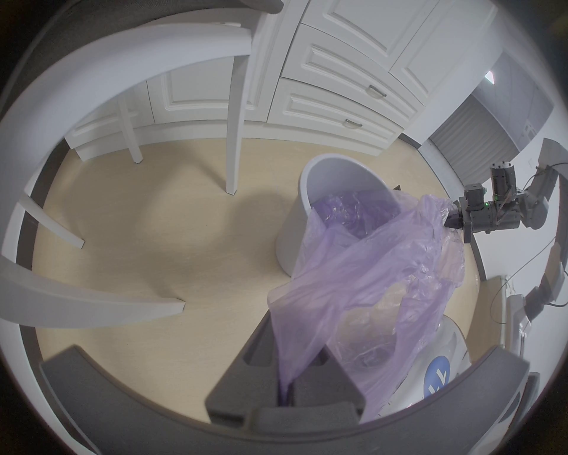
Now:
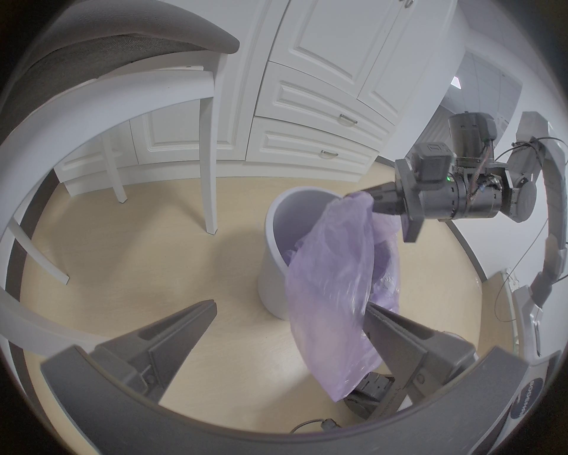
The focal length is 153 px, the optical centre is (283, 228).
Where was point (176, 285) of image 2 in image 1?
[196, 242]
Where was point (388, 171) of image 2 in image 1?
[410, 151]
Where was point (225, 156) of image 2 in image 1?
[247, 117]
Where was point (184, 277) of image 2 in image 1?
[204, 235]
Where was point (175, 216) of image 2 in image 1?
[194, 176]
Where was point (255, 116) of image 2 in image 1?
[281, 77]
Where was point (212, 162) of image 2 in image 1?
[240, 122]
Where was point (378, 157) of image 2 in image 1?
[402, 134]
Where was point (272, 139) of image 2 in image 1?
[296, 102]
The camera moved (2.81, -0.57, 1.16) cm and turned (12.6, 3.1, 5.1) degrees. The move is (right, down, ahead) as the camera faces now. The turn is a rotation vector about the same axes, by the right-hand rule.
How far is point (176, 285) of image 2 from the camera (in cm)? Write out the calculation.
Same point in image 1: (196, 242)
Lens distortion: too large to triangulate
Depth: about 30.7 cm
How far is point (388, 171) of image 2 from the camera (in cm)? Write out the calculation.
Same point in image 1: (410, 151)
Lens distortion: too large to triangulate
Depth: about 165.3 cm
